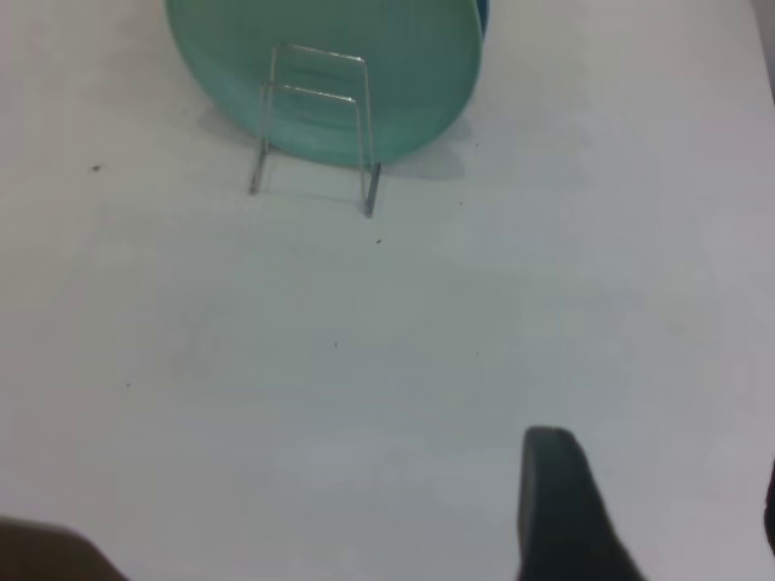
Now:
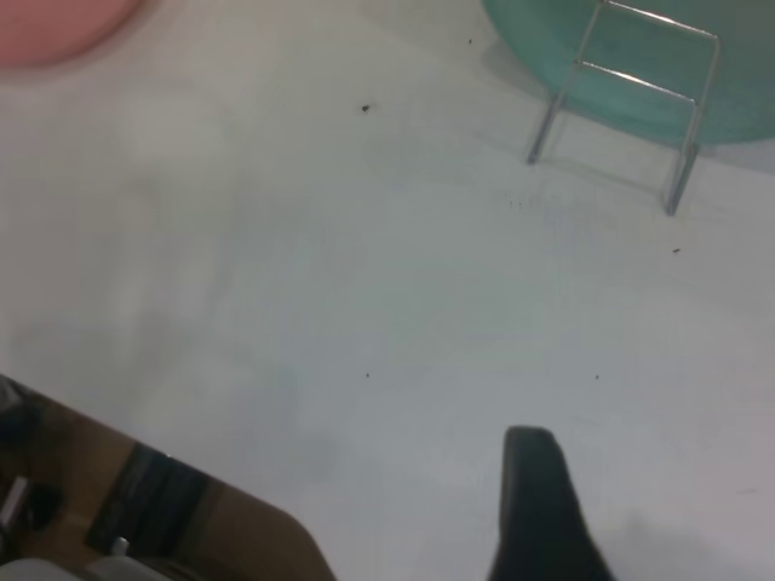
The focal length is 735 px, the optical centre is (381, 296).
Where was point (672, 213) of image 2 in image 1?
[370, 216]
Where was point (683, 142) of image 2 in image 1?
[367, 164]
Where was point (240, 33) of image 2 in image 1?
out of view
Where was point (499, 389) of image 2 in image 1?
[256, 372]
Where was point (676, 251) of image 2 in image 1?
[378, 241]
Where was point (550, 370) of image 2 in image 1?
[297, 348]
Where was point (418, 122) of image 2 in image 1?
[147, 174]
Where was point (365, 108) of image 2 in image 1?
[95, 168]
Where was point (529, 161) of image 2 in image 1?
[251, 191]
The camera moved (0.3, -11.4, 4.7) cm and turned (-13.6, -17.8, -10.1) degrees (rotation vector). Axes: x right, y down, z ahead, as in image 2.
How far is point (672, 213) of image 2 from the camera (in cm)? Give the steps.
Same point in image 1: (370, 216)
Lens distortion: small
Without the rotation = (370, 216) rotated by (13.6, 17.8, 10.1) degrees = (644, 43)
Disparity in y = 43 - 213 = -170 px
Pixels from centre = 43 - 296 = -253 px
Depth = (focal length * move down - pixels from centre * move ahead) / disparity = (735 * (-11.4) - (-253) * 4.7) / (-170) = (-8379 - (-1189.1)) / (-170) = -7189.9 / (-170) = 42.3 cm
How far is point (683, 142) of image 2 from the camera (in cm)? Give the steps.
Same point in image 1: (367, 164)
Lens distortion: small
Without the rotation = (367, 164) rotated by (13.6, 17.8, 10.1) degrees = (654, -19)
Disparity in y = -19 - 142 = -161 px
Pixels from centre = -19 - 296 = -315 px
Depth = (focal length * move down - pixels from centre * move ahead) / disparity = (735 * (-11.4) - (-315) * 4.7) / (-161) = (-8379 - (-1480.5)) / (-161) = -6898.5 / (-161) = 42.8 cm
